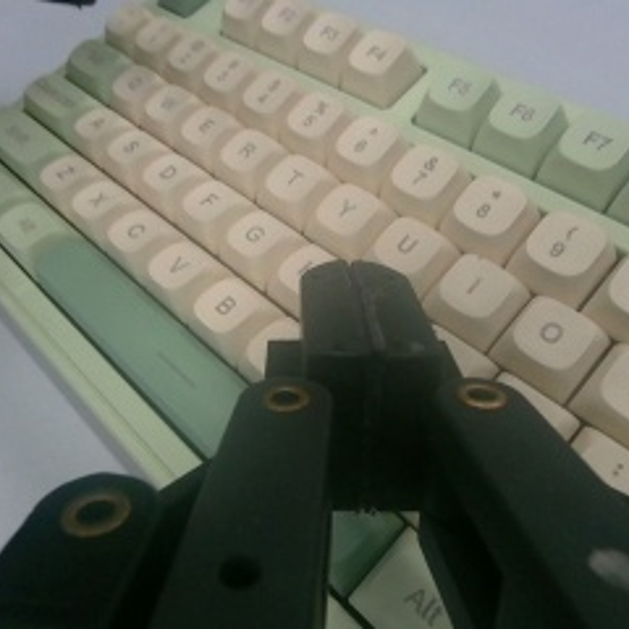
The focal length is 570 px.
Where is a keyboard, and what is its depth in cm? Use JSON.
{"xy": [250, 140], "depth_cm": 16.1}
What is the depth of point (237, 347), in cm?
12.9
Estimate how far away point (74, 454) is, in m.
0.154
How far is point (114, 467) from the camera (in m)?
0.150
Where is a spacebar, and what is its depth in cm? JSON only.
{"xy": [176, 373], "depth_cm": 12.9}
